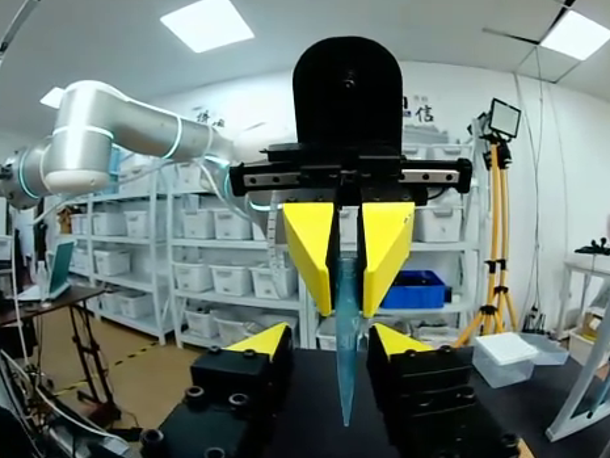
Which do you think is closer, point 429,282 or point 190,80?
point 429,282

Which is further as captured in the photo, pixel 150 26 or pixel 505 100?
pixel 505 100

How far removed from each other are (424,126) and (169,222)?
2318mm

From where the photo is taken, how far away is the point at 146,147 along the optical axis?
0.469 metres

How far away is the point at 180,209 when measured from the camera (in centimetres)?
242.8

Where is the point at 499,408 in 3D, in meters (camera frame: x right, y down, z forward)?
(0.319, 0.311, 0.307)

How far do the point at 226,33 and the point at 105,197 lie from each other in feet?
6.643

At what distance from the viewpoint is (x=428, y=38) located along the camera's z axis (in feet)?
5.748

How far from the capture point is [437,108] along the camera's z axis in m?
2.096

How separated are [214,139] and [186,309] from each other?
2.117 m

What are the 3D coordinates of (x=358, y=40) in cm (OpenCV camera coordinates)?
(3.0, -11.6, 13.8)

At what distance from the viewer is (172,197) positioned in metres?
2.167

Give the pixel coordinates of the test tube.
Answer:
(346, 312)

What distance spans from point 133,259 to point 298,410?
124.58 inches

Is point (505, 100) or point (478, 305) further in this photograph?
point (505, 100)

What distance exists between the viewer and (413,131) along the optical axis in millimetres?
2137

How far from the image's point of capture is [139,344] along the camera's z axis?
81.43 inches

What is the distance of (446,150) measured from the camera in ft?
5.257
